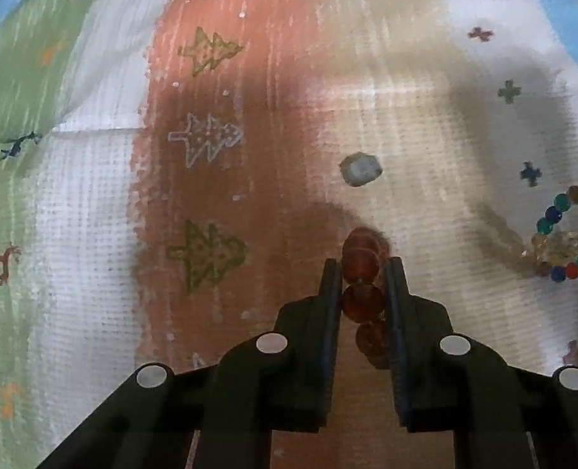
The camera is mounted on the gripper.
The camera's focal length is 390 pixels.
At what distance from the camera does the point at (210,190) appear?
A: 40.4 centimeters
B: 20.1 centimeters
B
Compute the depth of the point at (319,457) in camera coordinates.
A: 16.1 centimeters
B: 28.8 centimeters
A
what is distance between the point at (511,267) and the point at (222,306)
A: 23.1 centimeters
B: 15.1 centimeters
B
